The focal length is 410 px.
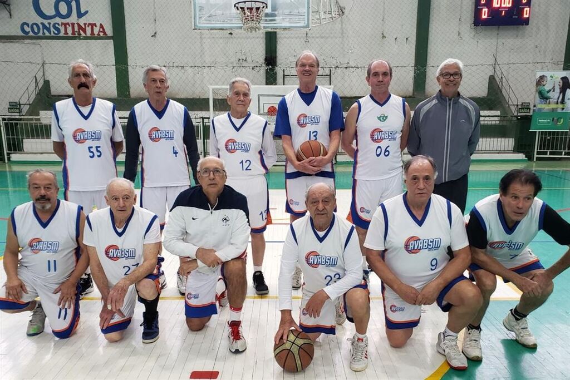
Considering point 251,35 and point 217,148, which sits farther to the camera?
point 251,35

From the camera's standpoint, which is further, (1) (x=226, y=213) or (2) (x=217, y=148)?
(2) (x=217, y=148)

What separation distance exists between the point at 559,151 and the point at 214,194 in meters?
13.8

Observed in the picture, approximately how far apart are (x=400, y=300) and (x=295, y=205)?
1405 mm

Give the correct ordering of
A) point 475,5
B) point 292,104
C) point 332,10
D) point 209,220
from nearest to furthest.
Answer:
point 209,220
point 292,104
point 332,10
point 475,5

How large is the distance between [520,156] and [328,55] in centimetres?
725

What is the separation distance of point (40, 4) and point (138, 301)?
48.8 feet

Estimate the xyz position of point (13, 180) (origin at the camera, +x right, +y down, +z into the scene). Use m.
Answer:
(-6.68, -0.23, 10.06)

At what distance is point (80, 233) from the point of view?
3234 millimetres

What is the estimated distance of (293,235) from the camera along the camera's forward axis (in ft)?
9.54

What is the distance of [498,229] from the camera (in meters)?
2.90

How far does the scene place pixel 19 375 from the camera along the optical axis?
2.69 meters

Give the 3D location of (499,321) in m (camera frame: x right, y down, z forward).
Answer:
(1.77, 1.09, 3.39)

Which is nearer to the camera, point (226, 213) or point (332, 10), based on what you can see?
point (226, 213)

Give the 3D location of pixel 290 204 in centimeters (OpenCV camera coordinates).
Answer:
(5, 14, 397)

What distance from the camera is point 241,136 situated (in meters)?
3.88

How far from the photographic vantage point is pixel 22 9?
562 inches

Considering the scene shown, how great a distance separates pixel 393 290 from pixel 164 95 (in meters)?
2.73

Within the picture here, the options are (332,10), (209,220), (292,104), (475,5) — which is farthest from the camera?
(475,5)

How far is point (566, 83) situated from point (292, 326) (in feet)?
42.5

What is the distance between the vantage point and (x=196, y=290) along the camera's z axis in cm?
320

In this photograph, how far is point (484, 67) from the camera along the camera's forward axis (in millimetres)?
14352

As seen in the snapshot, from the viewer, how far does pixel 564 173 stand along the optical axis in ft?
35.2
